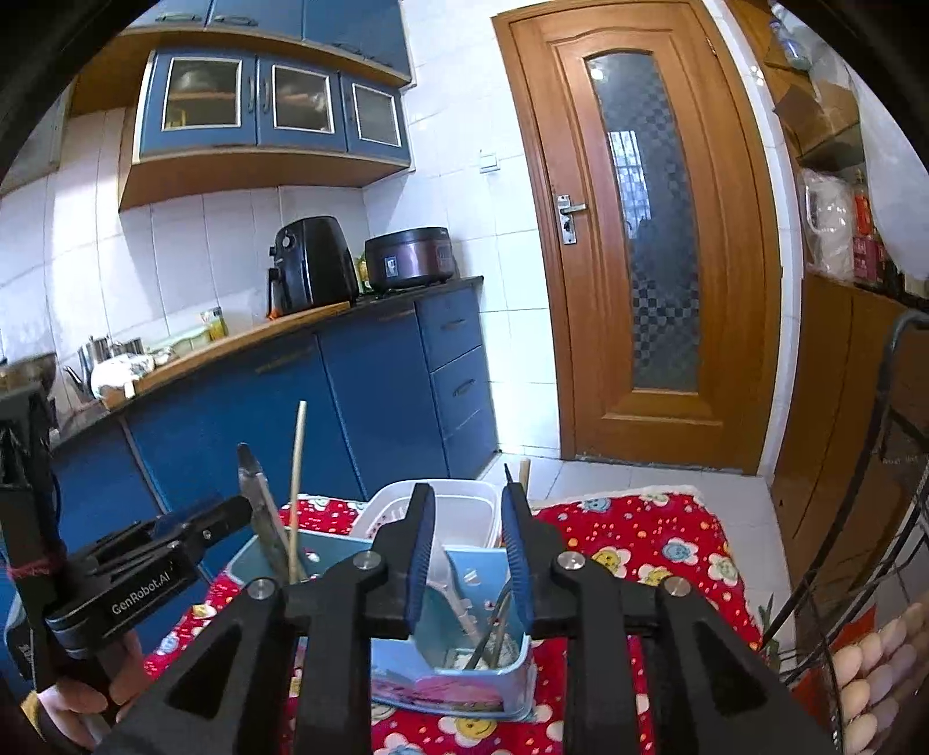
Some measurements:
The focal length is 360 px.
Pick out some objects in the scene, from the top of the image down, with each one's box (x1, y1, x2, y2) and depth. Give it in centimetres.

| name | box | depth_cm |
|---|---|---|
| wooden door | [498, 2, 779, 473] | 103.6 |
| black air fryer | [268, 216, 359, 314] | 88.6 |
| rice cooker | [365, 227, 456, 293] | 111.1 |
| white plastic basket | [350, 479, 501, 548] | 34.8 |

